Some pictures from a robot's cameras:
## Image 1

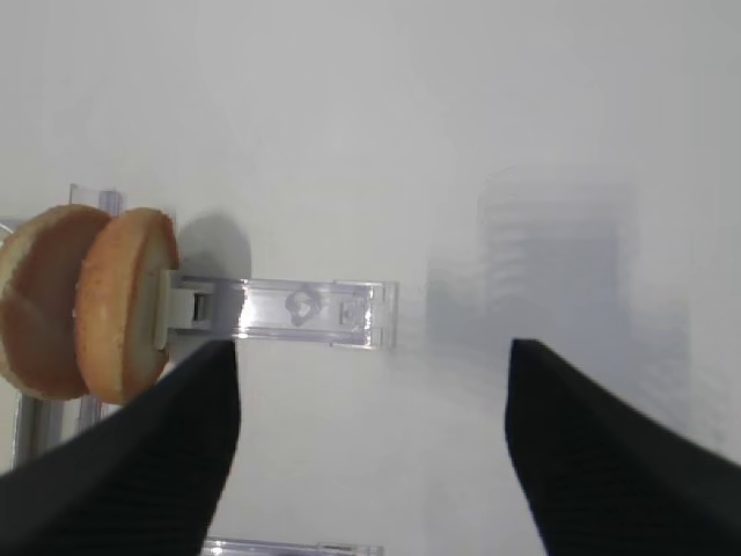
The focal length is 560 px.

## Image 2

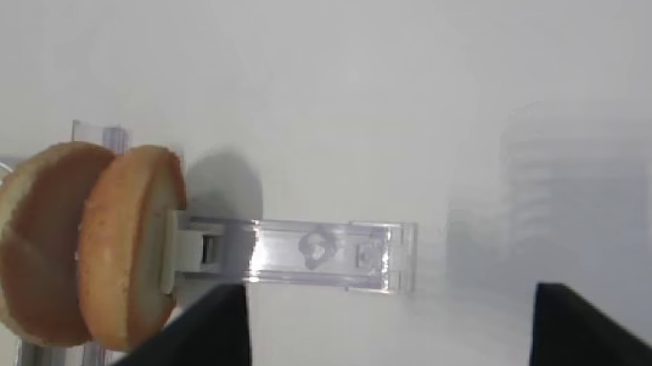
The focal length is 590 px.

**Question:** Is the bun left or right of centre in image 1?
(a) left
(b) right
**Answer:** (a) left

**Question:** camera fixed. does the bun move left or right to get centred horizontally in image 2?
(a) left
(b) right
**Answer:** (b) right

